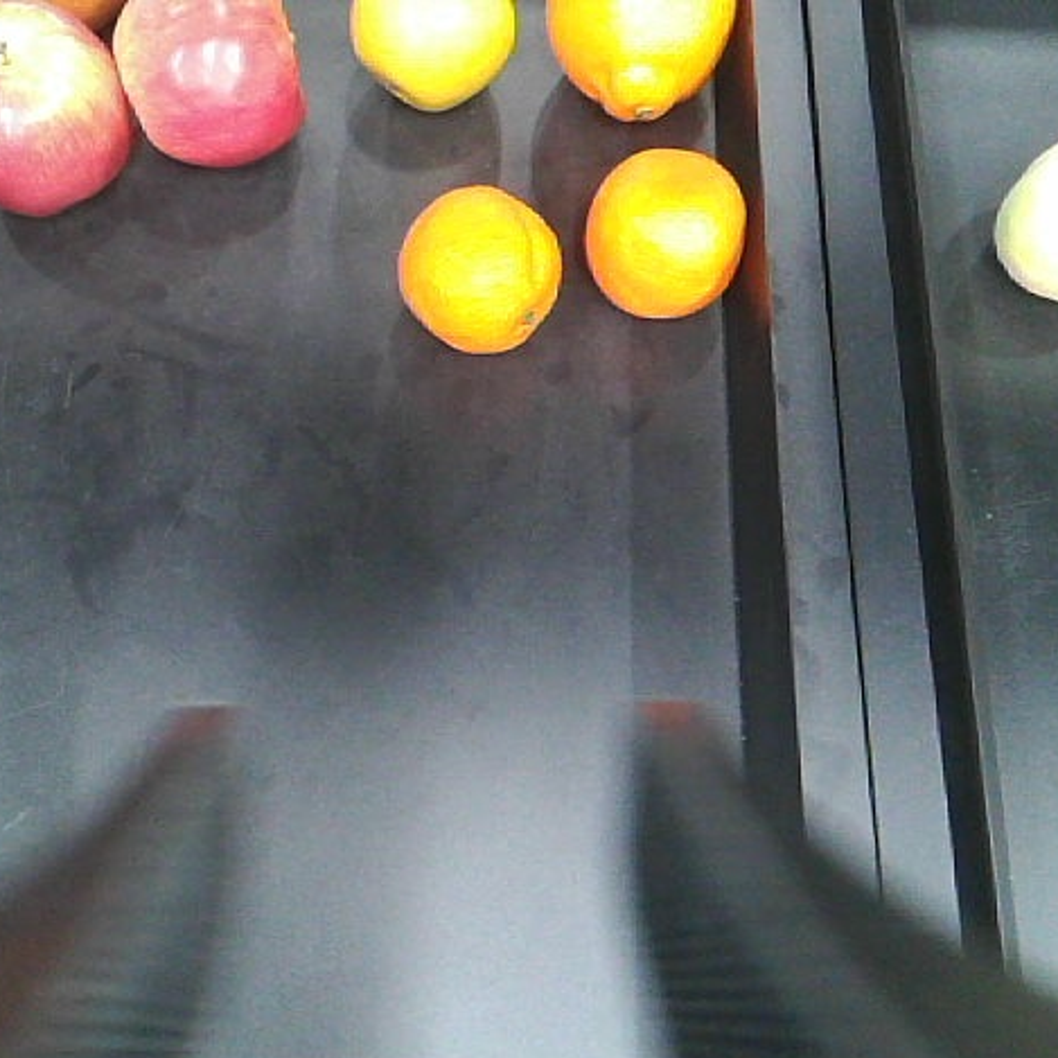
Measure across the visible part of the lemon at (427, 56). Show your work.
True size: about 7.7 cm
Edge pixels: (357, 56), (510, 56)
Size in pixels = 510 - 357 = 153 px
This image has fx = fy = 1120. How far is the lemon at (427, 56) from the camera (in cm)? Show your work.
Distance from the camera = focal length * true size / size in pixels = 1120 * 7.7 / 153 = 56.4 cm
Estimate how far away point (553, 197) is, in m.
0.585
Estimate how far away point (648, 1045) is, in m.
0.435
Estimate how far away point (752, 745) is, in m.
0.472
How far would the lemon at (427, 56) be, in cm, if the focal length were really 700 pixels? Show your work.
Distance from the camera = focal length * true size / size in pixels = 700 * 7.7 / 153 = 35.2 cm
